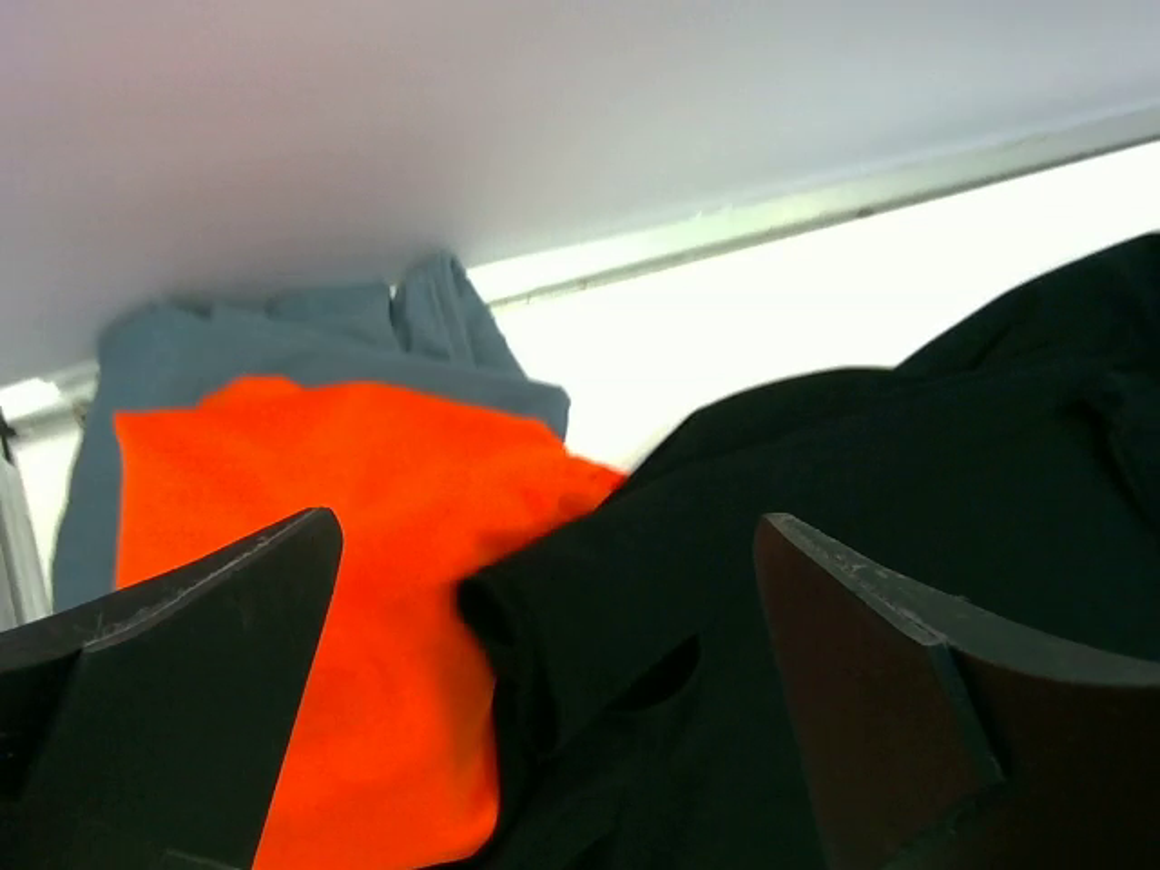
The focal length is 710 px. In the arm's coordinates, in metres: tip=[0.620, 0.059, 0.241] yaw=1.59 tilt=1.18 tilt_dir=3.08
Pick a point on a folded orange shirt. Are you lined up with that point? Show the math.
Folded orange shirt: pixel (403, 562)
Where the gripper would land if it went straight down: (498, 582)
Offset right in the image ≈ -0.035 m
Offset up in the image ≈ 0.008 m
Image right, in the arm's axes = (cos(yaw), sin(yaw)) = (cos(1.59), sin(1.59)) = (-0.019, 1.000)
Image up, in the arm's axes = (-sin(yaw), cos(yaw)) = (-1.000, -0.019)
Move = offset right * image right + offset up * image up = -0.035 * (-0.019, 1.000) + 0.008 * (-1.000, -0.019) = (-0.007, -0.035) m
New position = tip + move = (0.620, 0.059) + (-0.007, -0.035) = (0.613, 0.024) m
Length of the move = sqrt((-0.007)^2 + (-0.035)^2) = 0.036 m
Lined up (within 0.02 m)? 0.036 >= 0.02, so no
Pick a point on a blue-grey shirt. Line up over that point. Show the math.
Blue-grey shirt: pixel (272, 343)
Where the gripper would land if it went straight down: (498, 582)
Offset right in the image ≈ -0.103 m
Offset up in the image ≈ 0.113 m
Image right, in the arm's axes = (cos(yaw), sin(yaw)) = (cos(1.59), sin(1.59)) = (-0.019, 1.000)
Image up, in the arm's axes = (-sin(yaw), cos(yaw)) = (-1.000, -0.019)
Move = offset right * image right + offset up * image up = -0.103 * (-0.019, 1.000) + 0.113 * (-1.000, -0.019) = (-0.111, -0.105) m
New position = tip + move = (0.620, 0.059) + (-0.111, -0.105) = (0.509, -0.046) m
Length of the move = sqrt((-0.111)^2 + (-0.105)^2) = 0.153 m
Lined up before the move (within 0.02 m)? 0.153 >= 0.02, so no
